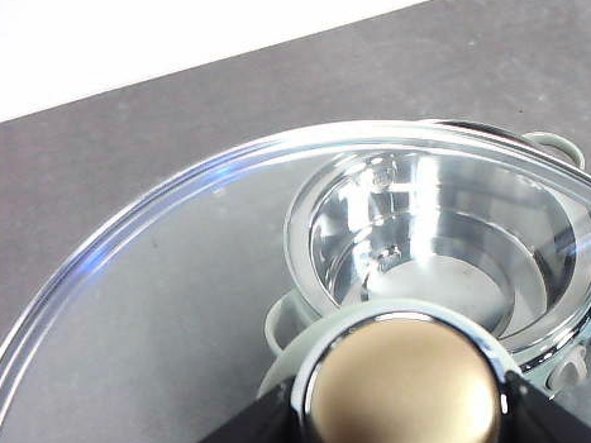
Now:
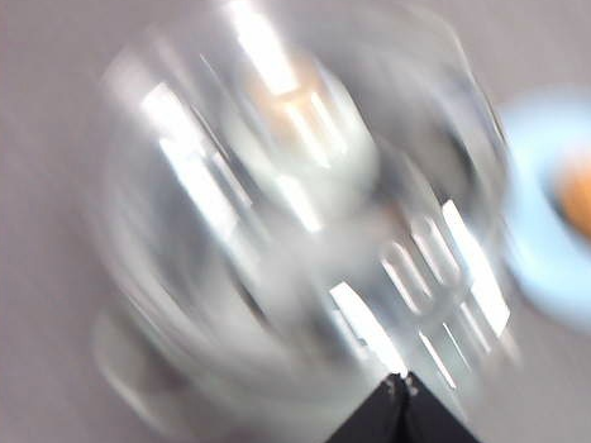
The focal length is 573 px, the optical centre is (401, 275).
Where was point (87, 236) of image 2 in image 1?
[248, 251]
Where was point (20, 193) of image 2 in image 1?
[204, 212]
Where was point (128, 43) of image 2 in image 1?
[305, 115]
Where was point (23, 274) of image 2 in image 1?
[194, 271]
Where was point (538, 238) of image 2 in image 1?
out of view
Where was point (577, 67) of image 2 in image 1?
out of view
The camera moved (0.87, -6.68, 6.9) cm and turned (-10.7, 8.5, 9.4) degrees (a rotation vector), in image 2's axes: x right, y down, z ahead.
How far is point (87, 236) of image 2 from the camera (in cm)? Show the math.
Same point in image 1: (248, 251)
Lens distortion: small
Without the rotation = (248, 251) rotated by (10.7, -8.5, -9.4) degrees = (137, 173)
Shift in y = 173 - 236 = -63 px
Pixels from centre = 173 - 275 = -102 px
Depth = (focal length * move down - pixels from centre * move ahead) / shift = (573 * (-6.68) - (-102) * 6.9) / (-63) = (-3827.64 - (-703.8)) / (-63) = -3123.84 / (-63) = 49.6 cm
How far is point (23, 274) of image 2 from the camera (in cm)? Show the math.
Same point in image 1: (194, 271)
Lens distortion: small
Without the rotation = (194, 271) rotated by (10.7, -8.5, -9.4) degrees = (81, 203)
Shift in y = 203 - 274 = -71 px
Pixels from centre = 203 - 275 = -72 px
Depth = (focal length * move down - pixels from centre * move ahead) / shift = (573 * (-6.68) - (-72) * 6.9) / (-71) = (-3827.64 - (-496.8)) / (-71) = -3330.84 / (-71) = 46.9 cm
